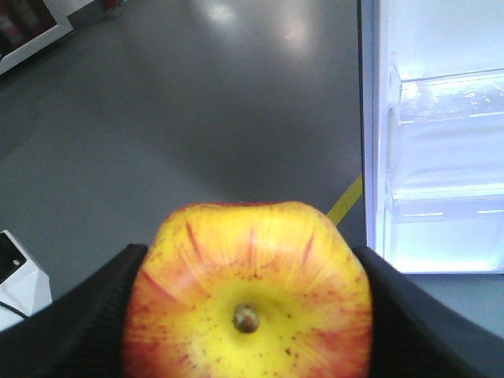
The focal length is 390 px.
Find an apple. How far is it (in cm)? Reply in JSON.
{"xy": [253, 290], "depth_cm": 9.2}
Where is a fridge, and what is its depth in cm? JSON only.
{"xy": [433, 53], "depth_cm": 61.8}
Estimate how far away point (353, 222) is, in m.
1.356
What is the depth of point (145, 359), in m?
0.087
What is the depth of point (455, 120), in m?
0.701
